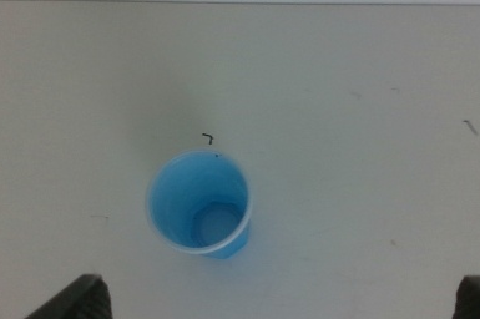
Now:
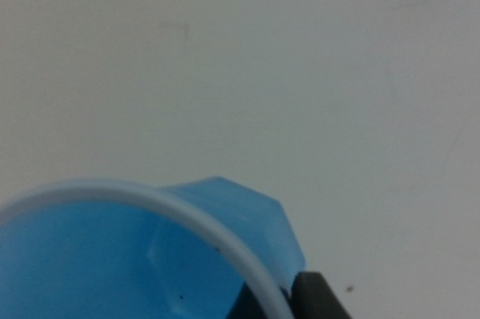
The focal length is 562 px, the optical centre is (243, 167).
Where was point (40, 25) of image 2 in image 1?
[21, 218]
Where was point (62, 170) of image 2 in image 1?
[15, 310]
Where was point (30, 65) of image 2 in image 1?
[9, 242]
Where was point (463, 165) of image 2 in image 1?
[269, 315]
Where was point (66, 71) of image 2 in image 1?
[31, 246]
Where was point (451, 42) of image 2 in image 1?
[264, 239]
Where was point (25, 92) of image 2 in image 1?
[2, 259]
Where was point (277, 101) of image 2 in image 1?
[158, 270]
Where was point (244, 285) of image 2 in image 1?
on the gripper
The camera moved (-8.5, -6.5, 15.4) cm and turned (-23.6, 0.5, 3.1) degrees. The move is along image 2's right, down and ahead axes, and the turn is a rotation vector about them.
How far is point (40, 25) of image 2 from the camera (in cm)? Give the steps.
Match in image 1: (21, 218)
Lens distortion: small
With the camera's turn undone = (21, 218) rotated by (23.6, -0.5, -3.1) degrees = (2, -7)
Shift in x = 2 - 40 = -38 px
Pixels from centre = 2 - 243 = -241 px
Depth = (focal length · move right - pixels from centre · move ahead) / shift = (562 · (-8.5) - (-241) · 15.4) / (-38) = (-4777 - (-3711.4)) / (-38) = -1065.6 / (-38) = 28.0 cm
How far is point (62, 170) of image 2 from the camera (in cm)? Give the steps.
Match in image 1: (15, 310)
Lens distortion: small
With the camera's turn undone = (15, 310) rotated by (23.6, -0.5, -3.1) degrees = (16, 87)
Shift in y = 87 - 170 = -83 px
Pixels from centre = 87 - 167 = -80 px
Depth = (focal length · move down - pixels from centre · move ahead) / shift = (562 · (-6.5) - (-80) · 15.4) / (-83) = (-3653 - (-1232)) / (-83) = -2421 / (-83) = 29.2 cm
